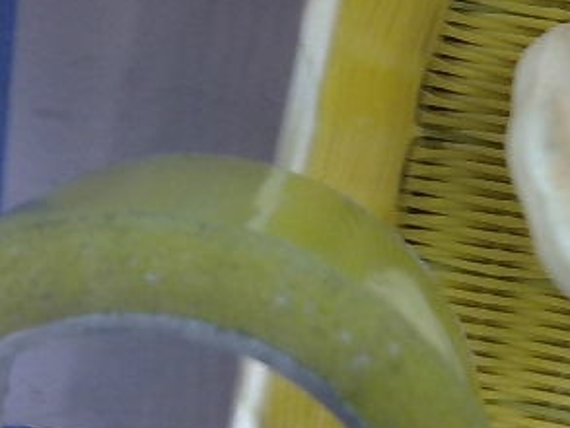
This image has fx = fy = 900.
the surface at (88, 22) camera depth: 31.0 centimeters
closer: the surface at (43, 374) or the surface at (185, 207): The surface at (185, 207)
the surface at (170, 312) camera depth: 12.4 centimeters
est. distance the surface at (185, 207) to the surface at (43, 374): 22.5 centimeters
direct distance the surface at (170, 131)–the surface at (74, 392): 10.0 centimeters
